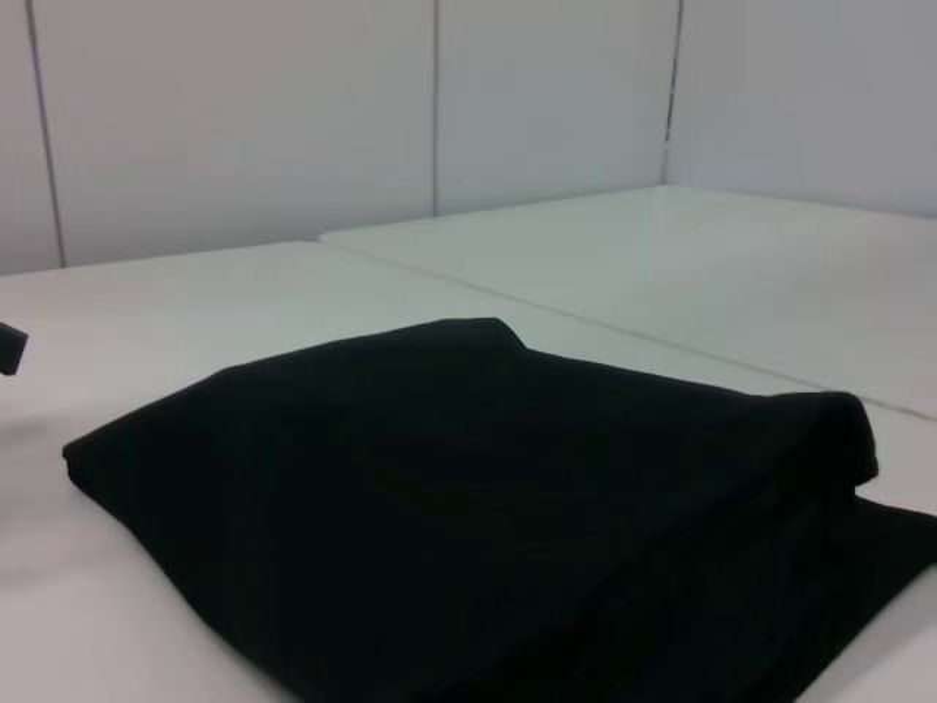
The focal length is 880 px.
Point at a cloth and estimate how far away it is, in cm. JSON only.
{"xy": [441, 511], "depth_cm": 33.9}
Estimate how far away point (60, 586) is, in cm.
30.0
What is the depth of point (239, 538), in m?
0.32
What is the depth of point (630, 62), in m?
1.13
